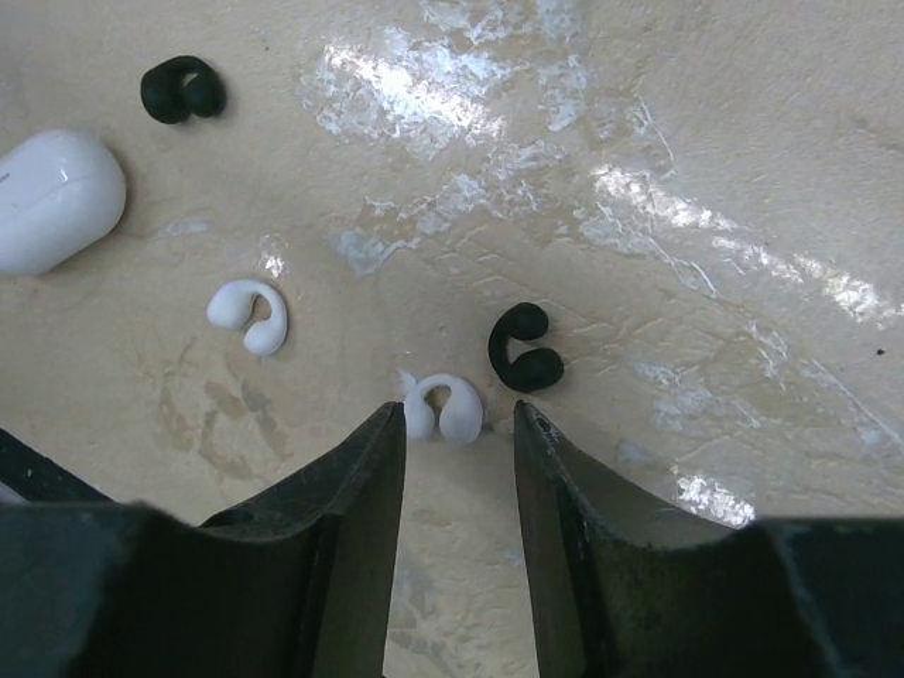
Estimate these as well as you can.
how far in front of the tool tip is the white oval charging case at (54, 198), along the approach 7.7 centimetres.
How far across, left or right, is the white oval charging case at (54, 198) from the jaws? Left 13.8 centimetres.
